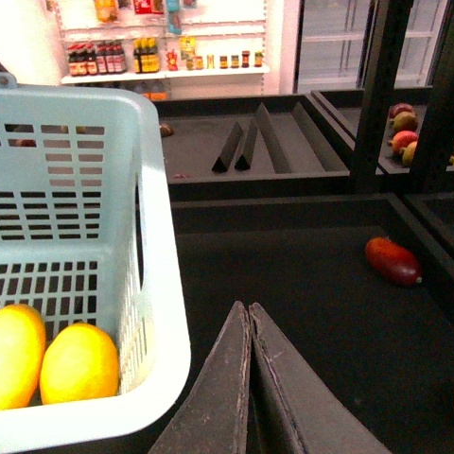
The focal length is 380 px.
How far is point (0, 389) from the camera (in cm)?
28.6
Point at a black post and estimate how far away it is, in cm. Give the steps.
Location: (387, 38)
Edge pixels: (364, 93), (391, 98)
Apparent size = √((391 − 364)² + (98 − 93)²) = 27 px
True size ≈ 5.2 cm
Depth = focal length × true size ÷ apparent size = 380 × 5.2 ÷ 27 = 73.2 cm
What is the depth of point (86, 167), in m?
0.370
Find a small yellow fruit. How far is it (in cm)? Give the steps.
Location: (79, 371)
Edge pixels: (43, 365), (117, 357)
Apparent size = √((117 − 43)² + (365 − 357)²) = 74 px
True size ≈ 5.8 cm
Depth = focal length × true size ÷ apparent size = 380 × 5.8 ÷ 74 = 29.8 cm
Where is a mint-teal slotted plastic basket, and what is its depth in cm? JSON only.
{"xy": [27, 189], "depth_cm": 37.4}
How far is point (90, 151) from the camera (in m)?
0.355
